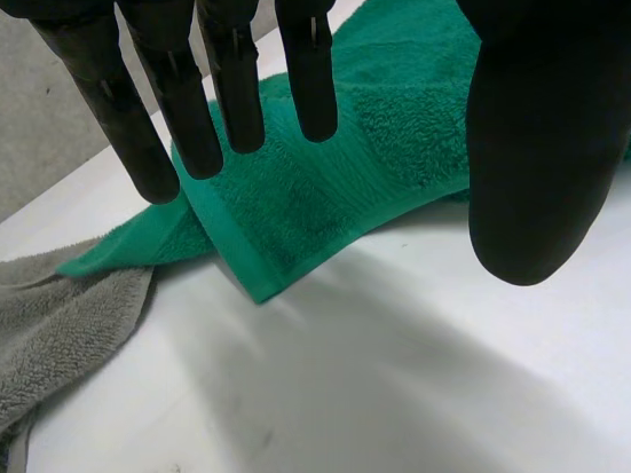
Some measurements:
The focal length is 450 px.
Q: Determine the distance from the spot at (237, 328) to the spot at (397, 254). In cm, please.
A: 8.4 centimeters
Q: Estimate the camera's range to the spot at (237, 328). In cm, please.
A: 21.5 centimeters
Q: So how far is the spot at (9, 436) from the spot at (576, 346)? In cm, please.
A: 25.2 centimeters
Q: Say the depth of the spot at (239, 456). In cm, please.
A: 16.2 centimeters
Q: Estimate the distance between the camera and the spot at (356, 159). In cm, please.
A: 21.0 centimeters
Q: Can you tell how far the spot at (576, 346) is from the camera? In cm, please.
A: 14.1 centimeters
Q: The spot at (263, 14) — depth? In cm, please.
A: 72.0 centimeters
